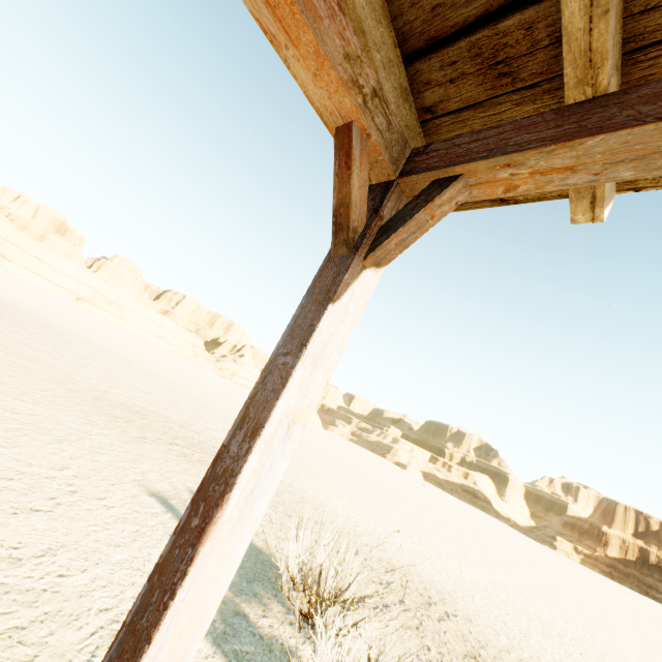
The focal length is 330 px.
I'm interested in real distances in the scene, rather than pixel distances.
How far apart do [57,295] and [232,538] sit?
8310 centimetres

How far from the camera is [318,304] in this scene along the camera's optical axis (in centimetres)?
126

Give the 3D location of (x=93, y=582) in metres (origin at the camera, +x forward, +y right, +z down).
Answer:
(2.83, -2.03, 2.15)

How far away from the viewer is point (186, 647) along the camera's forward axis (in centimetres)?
100

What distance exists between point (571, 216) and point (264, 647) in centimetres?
414

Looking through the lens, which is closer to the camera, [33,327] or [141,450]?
[141,450]

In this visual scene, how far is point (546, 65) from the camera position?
1120mm

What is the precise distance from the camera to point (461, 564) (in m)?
11.2

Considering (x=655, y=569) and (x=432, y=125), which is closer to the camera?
(x=432, y=125)

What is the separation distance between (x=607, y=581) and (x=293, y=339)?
3109 inches

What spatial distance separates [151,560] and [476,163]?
14.7ft

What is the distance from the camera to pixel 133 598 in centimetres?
288

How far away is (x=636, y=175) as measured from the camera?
3.11ft

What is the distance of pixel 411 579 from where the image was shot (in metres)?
7.03

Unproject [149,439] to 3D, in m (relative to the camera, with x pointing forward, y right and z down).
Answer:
(7.45, -4.08, 2.43)

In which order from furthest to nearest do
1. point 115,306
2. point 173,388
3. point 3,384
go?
point 115,306, point 173,388, point 3,384

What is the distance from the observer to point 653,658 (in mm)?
11875

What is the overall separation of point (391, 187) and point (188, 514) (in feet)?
4.69

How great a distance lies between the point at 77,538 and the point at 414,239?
4181 millimetres

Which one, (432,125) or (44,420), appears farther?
(44,420)

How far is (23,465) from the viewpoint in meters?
3.99

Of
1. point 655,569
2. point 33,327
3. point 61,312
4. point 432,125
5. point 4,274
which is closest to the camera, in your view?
point 432,125

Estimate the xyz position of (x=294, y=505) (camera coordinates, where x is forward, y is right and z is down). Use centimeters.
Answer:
(807, -90, 425)
